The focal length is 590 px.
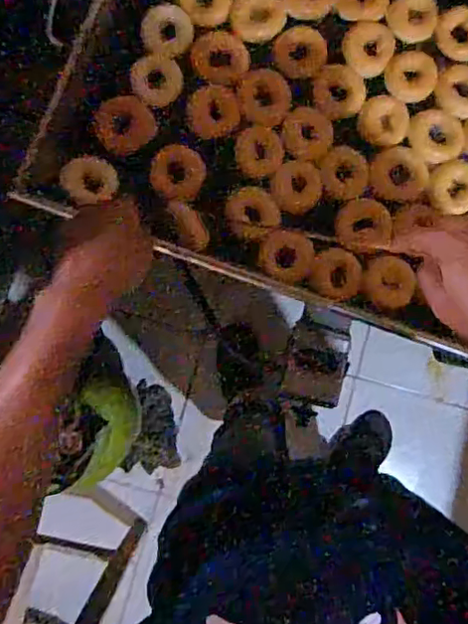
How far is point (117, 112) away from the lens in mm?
735

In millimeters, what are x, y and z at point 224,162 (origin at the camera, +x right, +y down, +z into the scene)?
(-13, -202, 758)

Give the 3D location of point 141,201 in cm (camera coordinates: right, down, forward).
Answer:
(-11.5, -14.5, 73.9)

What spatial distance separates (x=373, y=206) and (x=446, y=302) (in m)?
0.155

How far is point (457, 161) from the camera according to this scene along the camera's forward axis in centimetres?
74.2

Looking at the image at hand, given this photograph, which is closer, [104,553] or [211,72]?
[211,72]

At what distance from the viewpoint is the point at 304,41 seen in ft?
2.479

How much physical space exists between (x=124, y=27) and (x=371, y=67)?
12.94 inches

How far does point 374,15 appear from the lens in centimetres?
74.6

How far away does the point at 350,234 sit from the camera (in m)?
0.748

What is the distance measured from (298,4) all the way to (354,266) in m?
0.373

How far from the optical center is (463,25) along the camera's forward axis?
742mm

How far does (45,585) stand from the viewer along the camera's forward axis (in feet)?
3.307

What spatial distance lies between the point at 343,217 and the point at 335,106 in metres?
0.151

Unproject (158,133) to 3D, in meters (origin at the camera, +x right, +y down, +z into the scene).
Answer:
(-0.098, -0.237, 0.750)

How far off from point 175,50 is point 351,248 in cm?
35.4

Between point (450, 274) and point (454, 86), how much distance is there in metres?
0.262

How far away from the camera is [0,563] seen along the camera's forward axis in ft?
1.593

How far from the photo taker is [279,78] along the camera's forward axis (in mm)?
759
